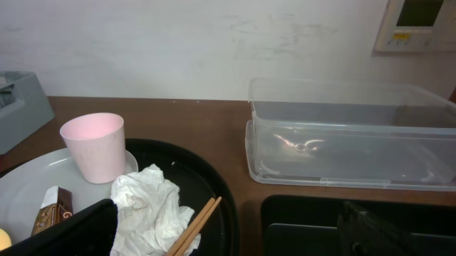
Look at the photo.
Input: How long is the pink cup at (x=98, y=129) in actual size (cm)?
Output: roughly 10.0 centimeters
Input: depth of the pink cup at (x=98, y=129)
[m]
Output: roughly 0.343 meters
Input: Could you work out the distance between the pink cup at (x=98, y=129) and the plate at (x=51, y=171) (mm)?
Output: roughly 103 millimeters
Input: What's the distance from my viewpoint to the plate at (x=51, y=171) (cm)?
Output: roughly 35.2 centimeters
